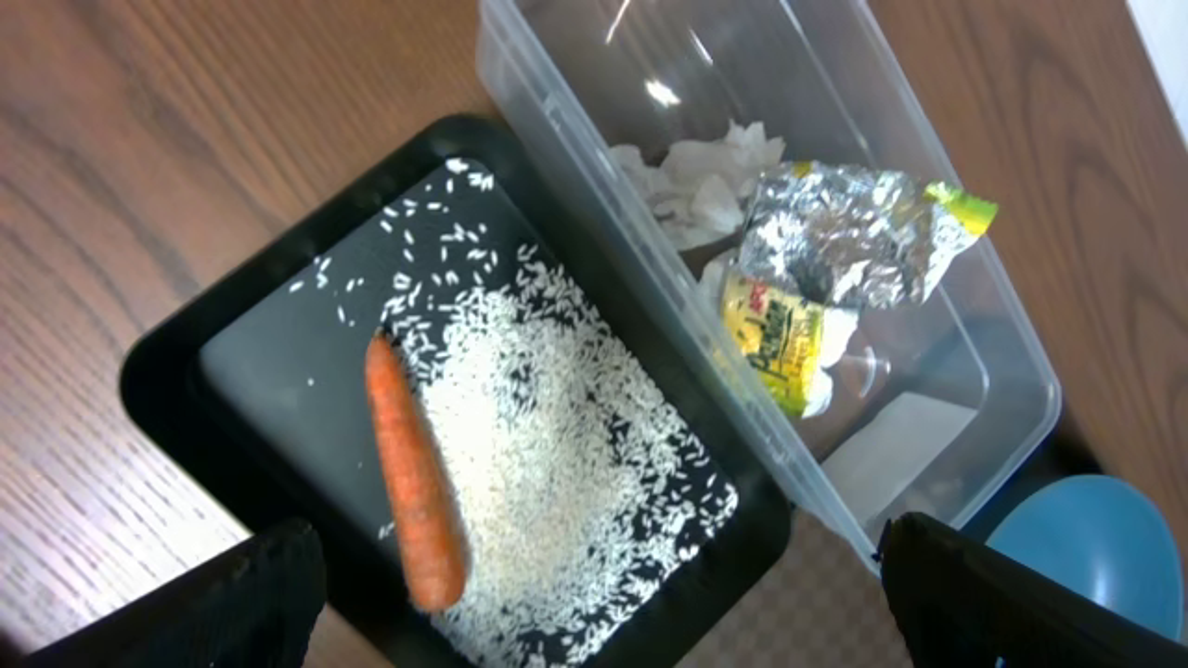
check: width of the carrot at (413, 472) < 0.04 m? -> yep
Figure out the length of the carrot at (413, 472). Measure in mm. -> 129 mm
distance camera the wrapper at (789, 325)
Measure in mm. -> 306 mm
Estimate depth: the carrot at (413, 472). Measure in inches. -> 10.7 in
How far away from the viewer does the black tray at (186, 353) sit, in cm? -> 26.0 cm
